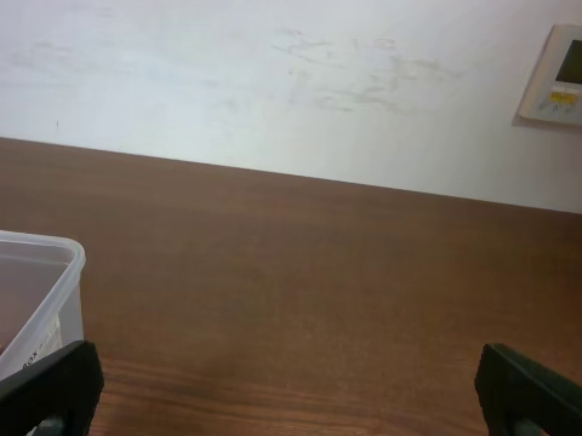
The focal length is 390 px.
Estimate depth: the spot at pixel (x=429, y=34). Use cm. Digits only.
53.7
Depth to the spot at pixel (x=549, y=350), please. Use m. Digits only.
0.361
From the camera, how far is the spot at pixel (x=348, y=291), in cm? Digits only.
39.7
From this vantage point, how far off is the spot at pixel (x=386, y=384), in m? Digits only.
0.304
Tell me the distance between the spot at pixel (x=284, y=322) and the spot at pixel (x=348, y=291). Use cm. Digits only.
8.4
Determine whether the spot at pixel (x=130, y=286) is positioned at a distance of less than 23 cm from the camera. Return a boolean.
false
